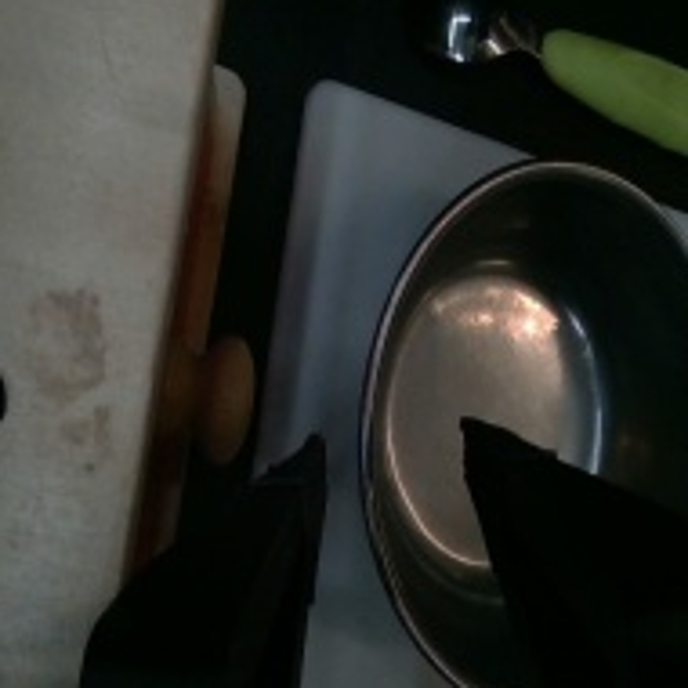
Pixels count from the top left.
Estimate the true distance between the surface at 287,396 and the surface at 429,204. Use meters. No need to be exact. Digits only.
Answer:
0.07
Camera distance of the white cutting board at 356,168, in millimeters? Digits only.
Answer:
205
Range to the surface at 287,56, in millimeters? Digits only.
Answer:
201
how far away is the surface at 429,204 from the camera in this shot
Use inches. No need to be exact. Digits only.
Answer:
8
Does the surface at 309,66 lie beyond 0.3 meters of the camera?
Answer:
no
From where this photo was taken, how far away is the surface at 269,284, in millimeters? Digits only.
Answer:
202
